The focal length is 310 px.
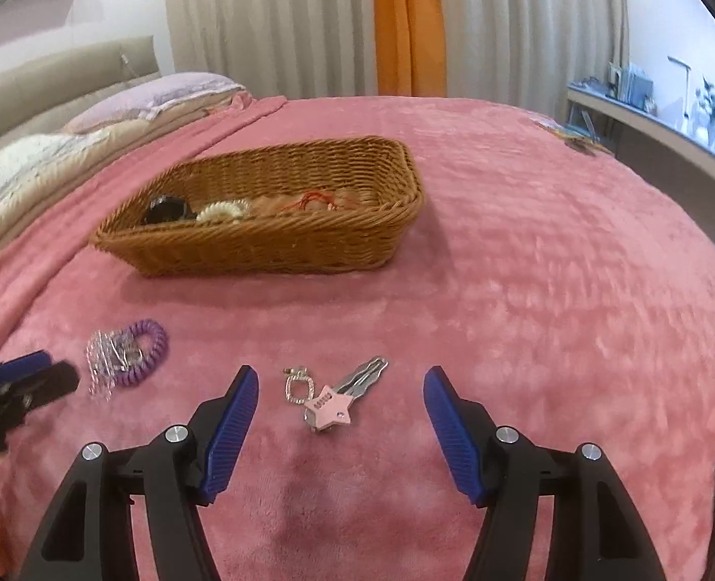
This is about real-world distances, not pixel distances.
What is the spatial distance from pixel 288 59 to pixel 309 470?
2066 millimetres

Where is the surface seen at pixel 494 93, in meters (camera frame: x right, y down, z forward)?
(0.864, -1.226, 1.523)

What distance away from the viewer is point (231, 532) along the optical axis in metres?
0.10

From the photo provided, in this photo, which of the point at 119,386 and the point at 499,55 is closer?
the point at 119,386

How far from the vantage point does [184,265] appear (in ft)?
0.74

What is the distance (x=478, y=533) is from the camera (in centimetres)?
9.5

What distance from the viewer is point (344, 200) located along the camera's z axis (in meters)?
0.30

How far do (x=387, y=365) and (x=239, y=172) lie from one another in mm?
285

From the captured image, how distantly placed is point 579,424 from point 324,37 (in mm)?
2031

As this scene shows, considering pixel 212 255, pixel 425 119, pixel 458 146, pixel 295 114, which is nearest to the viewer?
pixel 212 255

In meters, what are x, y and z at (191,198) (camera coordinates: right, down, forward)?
(-0.203, -0.115, 0.335)

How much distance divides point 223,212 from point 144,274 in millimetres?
97

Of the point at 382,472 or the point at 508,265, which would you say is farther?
the point at 508,265

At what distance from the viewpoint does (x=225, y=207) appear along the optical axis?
0.833 feet

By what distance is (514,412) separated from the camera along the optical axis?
13.8 cm

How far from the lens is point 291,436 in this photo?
13.7 centimetres

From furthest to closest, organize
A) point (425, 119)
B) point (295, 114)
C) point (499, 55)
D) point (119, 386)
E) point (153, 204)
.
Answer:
1. point (499, 55)
2. point (295, 114)
3. point (425, 119)
4. point (153, 204)
5. point (119, 386)

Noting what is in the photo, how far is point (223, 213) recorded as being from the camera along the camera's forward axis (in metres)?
0.26

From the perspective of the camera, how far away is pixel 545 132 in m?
0.69

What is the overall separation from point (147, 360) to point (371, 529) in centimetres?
16.5

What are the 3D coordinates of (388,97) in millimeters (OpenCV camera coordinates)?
(132, -784, 1091)

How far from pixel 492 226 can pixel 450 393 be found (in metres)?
0.22
